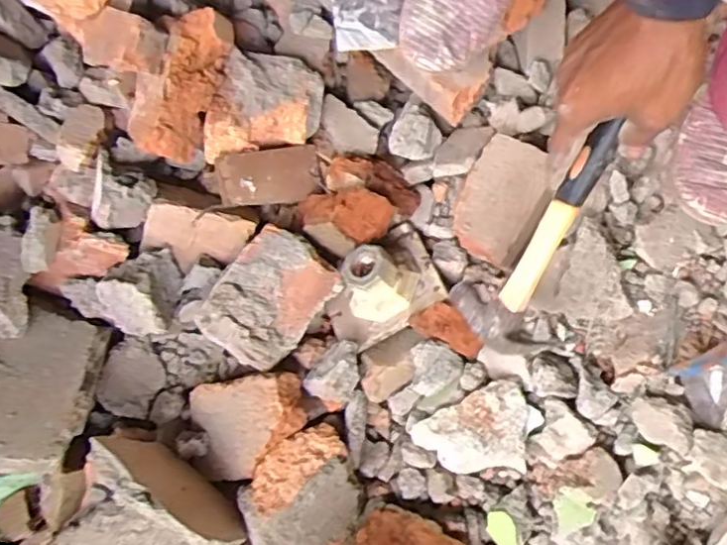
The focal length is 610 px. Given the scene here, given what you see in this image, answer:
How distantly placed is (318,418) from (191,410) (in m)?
0.14

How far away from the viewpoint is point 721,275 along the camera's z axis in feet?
1.89

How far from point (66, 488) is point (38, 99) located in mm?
407

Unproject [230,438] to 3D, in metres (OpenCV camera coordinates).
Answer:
(-0.141, 0.176, 0.652)

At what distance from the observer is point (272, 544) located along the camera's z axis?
614 mm

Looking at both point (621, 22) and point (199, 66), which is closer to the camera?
point (621, 22)

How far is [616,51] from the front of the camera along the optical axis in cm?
36.7

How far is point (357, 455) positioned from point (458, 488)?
11.1 centimetres

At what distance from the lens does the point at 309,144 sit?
716 millimetres

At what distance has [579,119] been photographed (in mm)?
401

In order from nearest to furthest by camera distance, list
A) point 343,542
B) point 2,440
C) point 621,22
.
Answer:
point 621,22
point 2,440
point 343,542

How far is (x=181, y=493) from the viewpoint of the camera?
24.33 inches

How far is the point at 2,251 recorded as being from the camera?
0.64 metres

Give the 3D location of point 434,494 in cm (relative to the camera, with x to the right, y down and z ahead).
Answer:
(7.4, 23.0, 63.3)

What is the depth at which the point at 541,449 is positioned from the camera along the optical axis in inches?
24.35

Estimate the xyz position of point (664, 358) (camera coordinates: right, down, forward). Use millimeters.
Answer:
(278, 79, 565)

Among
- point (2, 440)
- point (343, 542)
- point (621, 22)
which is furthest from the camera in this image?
point (343, 542)

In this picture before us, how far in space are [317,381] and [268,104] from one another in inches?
12.09

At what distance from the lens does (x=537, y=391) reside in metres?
0.61

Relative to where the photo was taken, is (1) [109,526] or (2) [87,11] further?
(2) [87,11]

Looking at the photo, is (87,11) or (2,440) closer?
(2,440)

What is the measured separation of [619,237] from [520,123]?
166mm

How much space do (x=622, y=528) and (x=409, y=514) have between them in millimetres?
204
